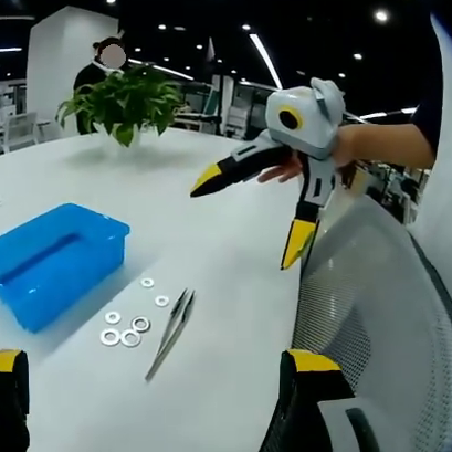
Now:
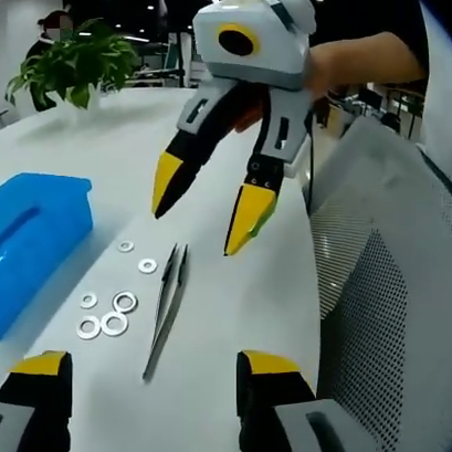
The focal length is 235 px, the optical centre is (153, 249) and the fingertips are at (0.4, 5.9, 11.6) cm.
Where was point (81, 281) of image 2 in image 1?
[109, 302]
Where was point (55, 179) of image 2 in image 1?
[99, 217]
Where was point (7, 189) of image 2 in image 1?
[56, 214]
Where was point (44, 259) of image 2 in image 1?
[83, 279]
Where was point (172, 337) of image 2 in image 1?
[171, 355]
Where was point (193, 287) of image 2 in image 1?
[192, 324]
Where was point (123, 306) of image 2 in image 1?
[139, 327]
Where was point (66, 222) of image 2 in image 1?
[104, 254]
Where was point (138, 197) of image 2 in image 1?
[163, 243]
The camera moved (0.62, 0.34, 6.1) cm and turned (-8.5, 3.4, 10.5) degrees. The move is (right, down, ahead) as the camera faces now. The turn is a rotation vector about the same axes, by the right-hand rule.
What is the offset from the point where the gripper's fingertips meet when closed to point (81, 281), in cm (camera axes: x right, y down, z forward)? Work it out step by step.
In image 1: (109, 302)
Lens distortion: too large to triangulate
Depth by eye ≈ 18.8 cm
Right of the camera ≈ -6.0 cm
Down from the camera ≈ 2.6 cm
Offset = (right, down, depth) - fingertips = (-6.0, 2.6, 18.8) - (0.4, 5.9, 11.6) = (-6.4, -3.3, 7.2) cm
Between the fingers? no
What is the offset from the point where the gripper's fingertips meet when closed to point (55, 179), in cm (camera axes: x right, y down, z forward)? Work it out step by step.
In image 1: (99, 217)
Lens distortion: too large to triangulate
Depth by eye ≈ 22.3 cm
Right of the camera ≈ -10.2 cm
Down from the camera ≈ -7.3 cm
Offset = (right, down, depth) - fingertips = (-10.2, -7.3, 22.3) - (0.4, 5.9, 11.6) = (-10.6, -13.2, 10.7) cm
Between the fingers? no
